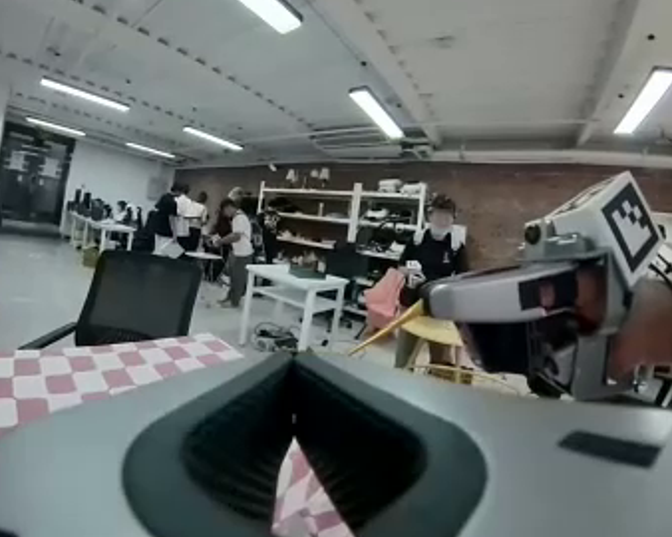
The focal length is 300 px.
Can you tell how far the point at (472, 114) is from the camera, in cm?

About 333.7 centimetres

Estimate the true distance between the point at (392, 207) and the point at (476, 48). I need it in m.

About 2.493 metres

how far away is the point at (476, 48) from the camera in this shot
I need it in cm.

About 207.6 centimetres

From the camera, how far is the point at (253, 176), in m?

About 5.096 metres

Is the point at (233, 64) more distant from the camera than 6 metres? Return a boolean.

False

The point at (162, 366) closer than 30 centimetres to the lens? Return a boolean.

False

